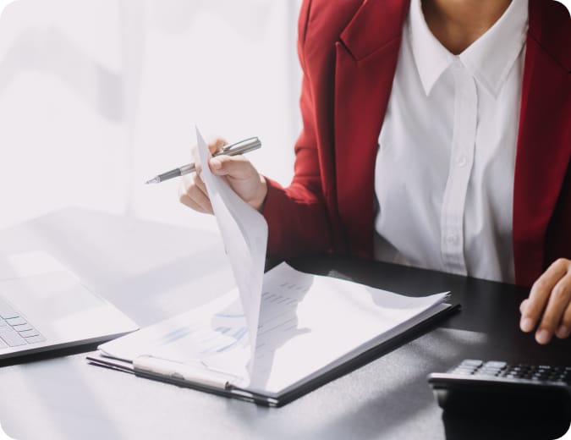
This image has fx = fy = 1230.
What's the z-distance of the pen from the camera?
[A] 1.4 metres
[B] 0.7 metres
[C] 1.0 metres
A
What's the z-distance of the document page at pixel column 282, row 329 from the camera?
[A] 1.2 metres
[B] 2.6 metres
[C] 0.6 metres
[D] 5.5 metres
A
